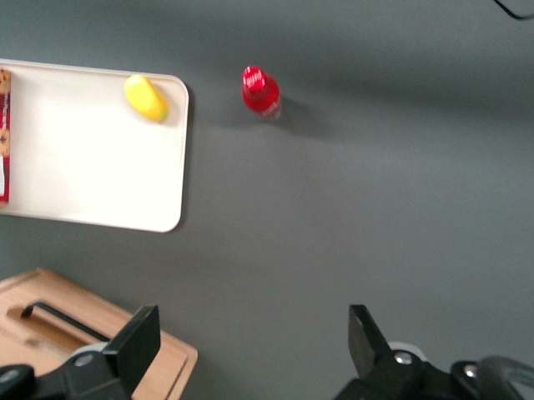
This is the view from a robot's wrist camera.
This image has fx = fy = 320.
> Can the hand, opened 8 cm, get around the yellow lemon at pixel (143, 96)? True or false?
true
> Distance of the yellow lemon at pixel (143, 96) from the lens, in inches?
20.0
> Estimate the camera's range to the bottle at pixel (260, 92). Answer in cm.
38.4
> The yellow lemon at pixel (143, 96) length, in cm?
8.5
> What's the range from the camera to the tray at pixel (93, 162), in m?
0.572
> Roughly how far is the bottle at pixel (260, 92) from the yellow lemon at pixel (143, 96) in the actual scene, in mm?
230
